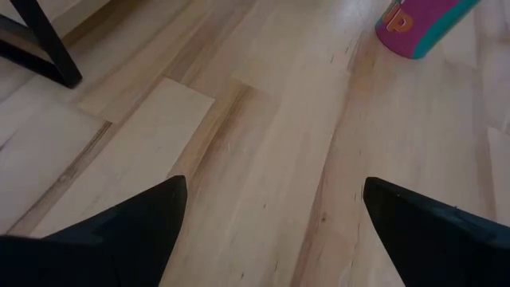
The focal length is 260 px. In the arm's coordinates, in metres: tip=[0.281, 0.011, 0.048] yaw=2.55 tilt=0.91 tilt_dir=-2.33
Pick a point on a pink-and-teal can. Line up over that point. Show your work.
Pink-and-teal can: at (417, 21)
Where the gripper would land: (253, 224)
Offset right in the image ≈ 0.142 m
Offset up in the image ≈ 0.178 m
Image right, in the arm's axes = (cos(yaw), sin(yaw)) = (cos(2.55), sin(2.55)) = (-0.830, 0.558)
Image up, in the arm's axes = (-sin(yaw), cos(yaw)) = (-0.558, -0.830)
Move = offset right * image right + offset up * image up = 0.142 * (-0.830, 0.558) + 0.178 * (-0.558, -0.830) = (-0.217, -0.069) m
Goal = tip + move = (0.281, 0.011) + (-0.217, -0.069) = (0.064, -0.058) m
Distance to move = sqrt((-0.217)^2 + (-0.069)^2) = 0.228 m
Lined up before the move (within 0.02 m)? 0.228 >= 0.02, so no
